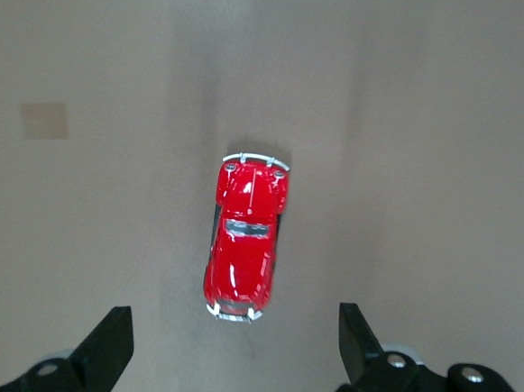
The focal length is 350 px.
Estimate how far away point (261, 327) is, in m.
0.257
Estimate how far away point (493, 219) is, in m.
0.246
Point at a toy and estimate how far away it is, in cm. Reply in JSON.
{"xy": [243, 243], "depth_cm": 21.6}
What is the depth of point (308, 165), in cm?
23.6
